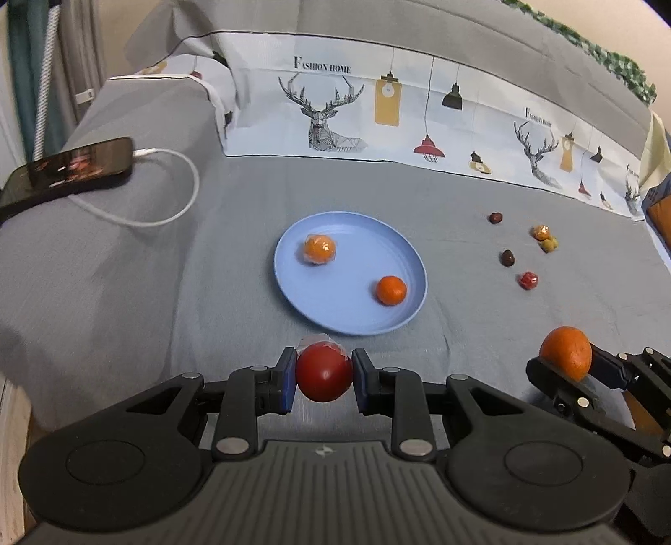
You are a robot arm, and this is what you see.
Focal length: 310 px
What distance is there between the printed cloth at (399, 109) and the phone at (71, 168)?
660 mm
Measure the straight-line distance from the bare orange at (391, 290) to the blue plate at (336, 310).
73 mm
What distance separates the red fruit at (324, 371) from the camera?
122 mm
